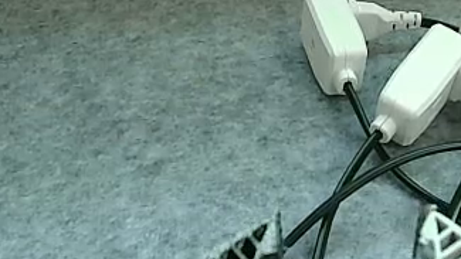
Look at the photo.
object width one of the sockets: 2.7 cm
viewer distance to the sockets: 28.1 cm
